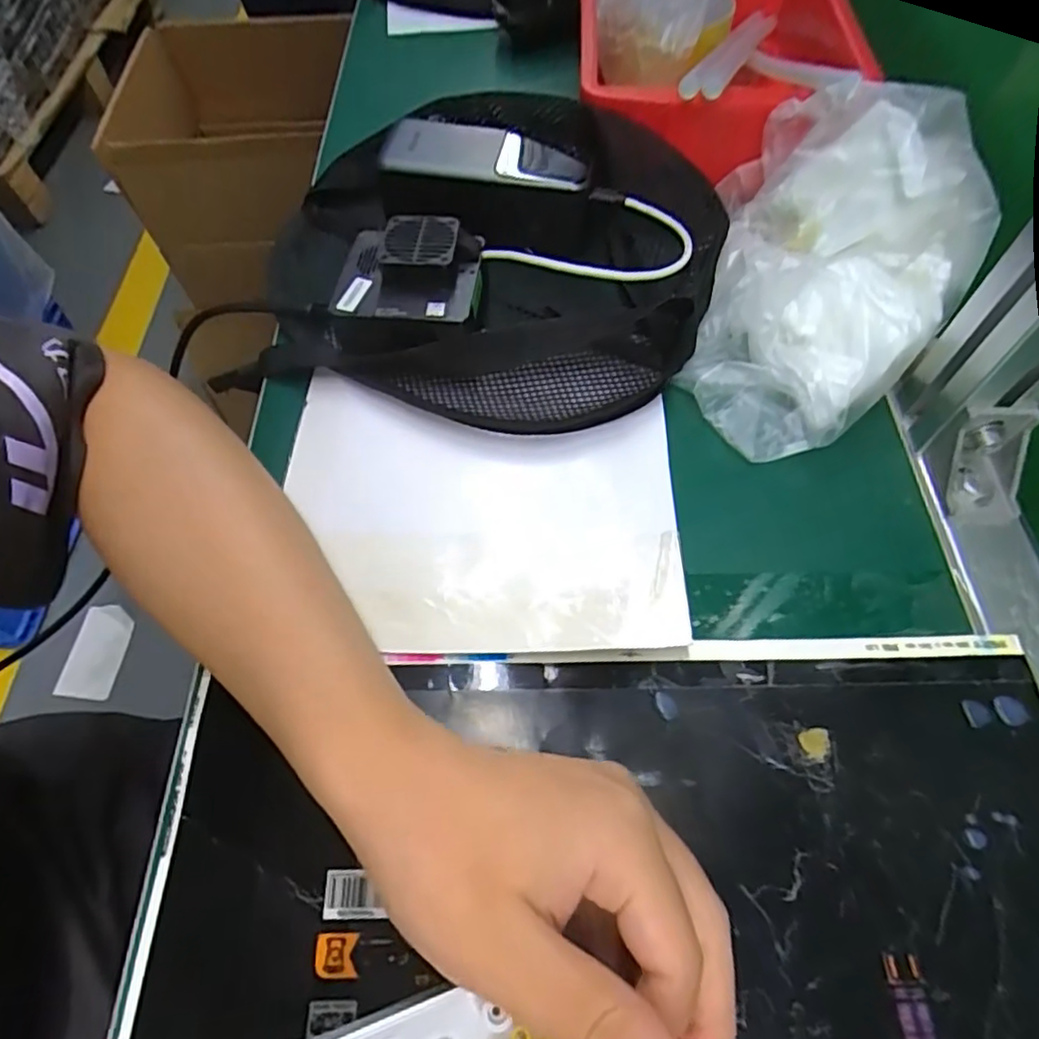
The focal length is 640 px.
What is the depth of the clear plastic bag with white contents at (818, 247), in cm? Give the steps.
Edge pixels: (960, 91), (714, 428)
Real span ≈ 21.4 cm
Apparent span = √((960 − 714)² + (428 − 91)²) = 417 px
Depth = focal length × real span / apparent span = 640 × 21.4 / 417 = 32.8 cm
